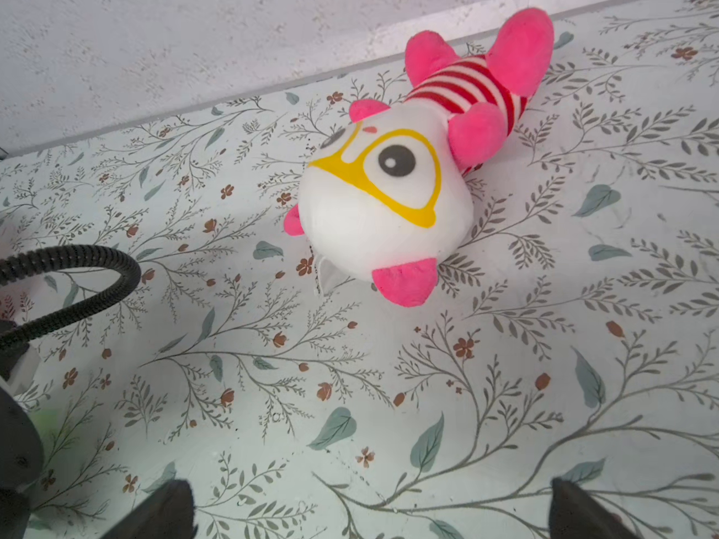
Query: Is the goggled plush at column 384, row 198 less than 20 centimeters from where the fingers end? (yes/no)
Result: yes
